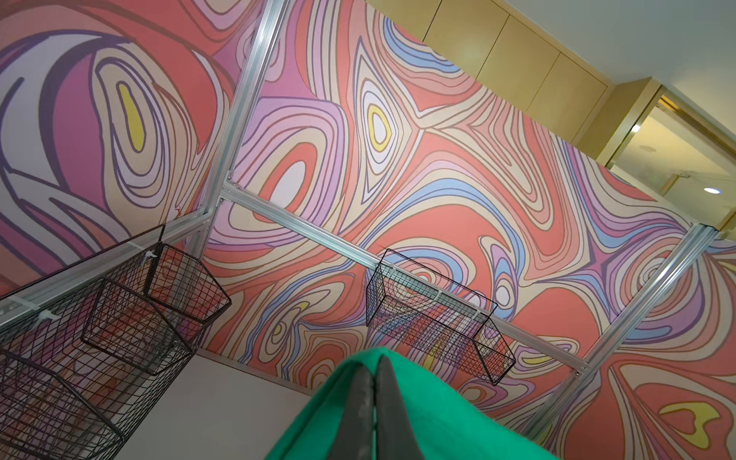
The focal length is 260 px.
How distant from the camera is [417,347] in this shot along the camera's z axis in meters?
0.840

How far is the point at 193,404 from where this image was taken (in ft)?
2.106

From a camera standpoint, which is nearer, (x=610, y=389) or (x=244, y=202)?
(x=244, y=202)

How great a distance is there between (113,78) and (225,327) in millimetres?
652

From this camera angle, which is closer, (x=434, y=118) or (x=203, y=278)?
(x=434, y=118)

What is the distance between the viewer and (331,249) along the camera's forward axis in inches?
28.88

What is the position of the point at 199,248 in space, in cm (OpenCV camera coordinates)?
(-43.2, 4.5, 67.8)

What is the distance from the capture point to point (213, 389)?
695 mm

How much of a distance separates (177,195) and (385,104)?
48.9 centimetres

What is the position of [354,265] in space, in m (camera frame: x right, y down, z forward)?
(-0.037, 0.095, 0.751)

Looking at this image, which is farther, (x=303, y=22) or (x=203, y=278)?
(x=203, y=278)

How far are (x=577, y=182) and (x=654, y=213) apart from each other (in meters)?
0.250

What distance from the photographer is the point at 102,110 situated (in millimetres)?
308

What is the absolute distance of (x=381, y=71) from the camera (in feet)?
1.989

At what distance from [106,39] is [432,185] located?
61.8cm

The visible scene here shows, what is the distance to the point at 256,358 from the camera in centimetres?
81.1

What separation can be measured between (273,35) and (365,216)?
43.2cm

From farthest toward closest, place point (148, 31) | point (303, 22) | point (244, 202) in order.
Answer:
point (244, 202) > point (303, 22) > point (148, 31)

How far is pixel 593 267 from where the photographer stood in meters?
0.778

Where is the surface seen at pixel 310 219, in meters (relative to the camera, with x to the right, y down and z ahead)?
(-0.153, -0.026, 0.704)

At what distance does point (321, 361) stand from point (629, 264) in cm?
97.4

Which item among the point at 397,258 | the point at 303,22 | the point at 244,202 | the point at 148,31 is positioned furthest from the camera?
the point at 397,258

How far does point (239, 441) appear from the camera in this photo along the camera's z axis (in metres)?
0.623
